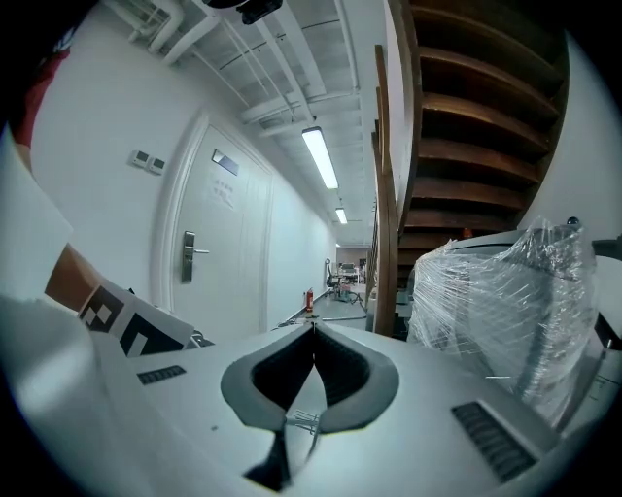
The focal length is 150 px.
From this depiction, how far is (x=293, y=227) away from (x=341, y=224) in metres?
2.54

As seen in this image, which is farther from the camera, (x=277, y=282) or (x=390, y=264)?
(x=277, y=282)

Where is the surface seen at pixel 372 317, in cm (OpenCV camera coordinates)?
(71.2, 82.7, 159.6)

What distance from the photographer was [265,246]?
1.81 meters

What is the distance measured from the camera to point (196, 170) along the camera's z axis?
91.3cm

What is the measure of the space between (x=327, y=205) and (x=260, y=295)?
3.22 metres

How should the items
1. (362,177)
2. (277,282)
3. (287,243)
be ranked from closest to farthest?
(277,282) < (287,243) < (362,177)

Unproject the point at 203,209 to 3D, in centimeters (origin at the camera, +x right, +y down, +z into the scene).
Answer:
(-90.4, -33.0, 102.4)

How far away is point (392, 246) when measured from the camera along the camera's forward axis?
1264 mm

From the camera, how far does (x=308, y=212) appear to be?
312.1cm

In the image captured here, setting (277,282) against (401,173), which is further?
(277,282)

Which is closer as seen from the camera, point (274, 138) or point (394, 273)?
point (394, 273)

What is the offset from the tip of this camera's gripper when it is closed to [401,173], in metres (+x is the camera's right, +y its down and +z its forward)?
(0.730, -0.674, 0.908)

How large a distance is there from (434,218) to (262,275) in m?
1.96

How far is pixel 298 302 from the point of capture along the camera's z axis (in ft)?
9.09

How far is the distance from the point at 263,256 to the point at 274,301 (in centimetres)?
68.7

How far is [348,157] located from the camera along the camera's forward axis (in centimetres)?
224.3

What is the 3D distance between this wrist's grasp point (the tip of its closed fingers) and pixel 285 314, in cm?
244.1

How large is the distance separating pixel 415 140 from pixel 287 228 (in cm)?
197.2

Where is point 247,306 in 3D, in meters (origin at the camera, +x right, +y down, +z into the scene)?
(-0.742, 0.645, 1.510)

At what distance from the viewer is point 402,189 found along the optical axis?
1049 millimetres

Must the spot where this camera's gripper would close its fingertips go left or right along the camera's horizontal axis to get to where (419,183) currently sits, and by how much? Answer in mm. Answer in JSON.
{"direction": "right", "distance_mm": 844}

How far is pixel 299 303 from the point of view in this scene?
2.80 meters

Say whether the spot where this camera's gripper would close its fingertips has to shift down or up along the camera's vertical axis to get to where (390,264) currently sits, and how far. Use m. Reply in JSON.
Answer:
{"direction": "down", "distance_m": 0.089}

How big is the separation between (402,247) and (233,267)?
1747 millimetres

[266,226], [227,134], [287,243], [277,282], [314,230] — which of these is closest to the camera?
[227,134]

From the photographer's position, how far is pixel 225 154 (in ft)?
3.78
